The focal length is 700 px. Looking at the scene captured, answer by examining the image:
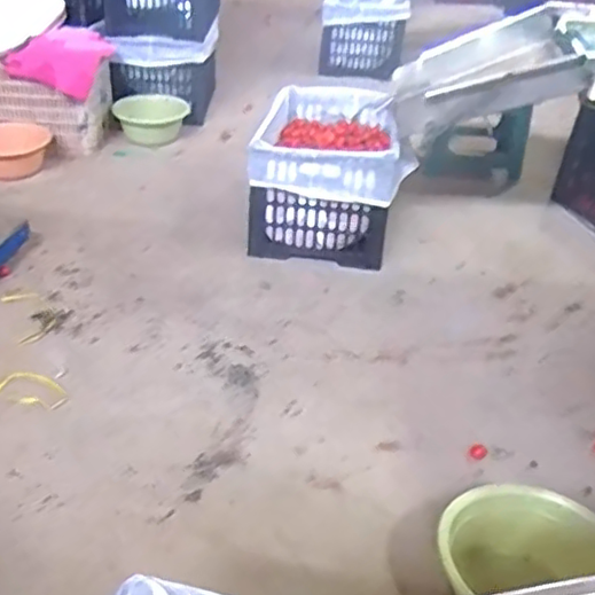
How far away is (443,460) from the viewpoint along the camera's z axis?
49.03 inches

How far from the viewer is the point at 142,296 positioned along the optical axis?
1.616 m

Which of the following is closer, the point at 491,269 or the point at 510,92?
the point at 510,92

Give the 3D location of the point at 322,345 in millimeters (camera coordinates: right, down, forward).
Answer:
(51, 104, 1493)

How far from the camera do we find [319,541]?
3.457 feet

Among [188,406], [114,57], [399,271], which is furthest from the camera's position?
[114,57]

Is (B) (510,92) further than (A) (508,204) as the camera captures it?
No

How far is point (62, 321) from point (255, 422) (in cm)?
52.2

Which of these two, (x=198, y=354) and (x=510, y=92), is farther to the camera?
(x=510, y=92)

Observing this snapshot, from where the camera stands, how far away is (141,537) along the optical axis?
103.7cm

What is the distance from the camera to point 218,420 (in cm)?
127.5

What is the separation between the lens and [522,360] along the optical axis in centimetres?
150.7

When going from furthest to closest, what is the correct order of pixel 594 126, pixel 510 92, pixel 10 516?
pixel 594 126 → pixel 510 92 → pixel 10 516

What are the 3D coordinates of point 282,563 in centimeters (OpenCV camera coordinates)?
(-2.2, 39.8, 101.7)

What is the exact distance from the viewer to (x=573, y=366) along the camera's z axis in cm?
150.3

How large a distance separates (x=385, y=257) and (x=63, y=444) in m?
0.943

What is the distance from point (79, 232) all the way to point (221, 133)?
801 mm

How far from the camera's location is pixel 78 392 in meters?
1.318

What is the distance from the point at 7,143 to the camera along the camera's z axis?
2.146 metres

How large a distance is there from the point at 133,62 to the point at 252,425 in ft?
5.207

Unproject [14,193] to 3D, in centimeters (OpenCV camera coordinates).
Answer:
(-83.7, -30.8, 202.7)

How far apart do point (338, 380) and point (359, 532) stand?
38.0 cm

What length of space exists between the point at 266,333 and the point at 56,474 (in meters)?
0.568
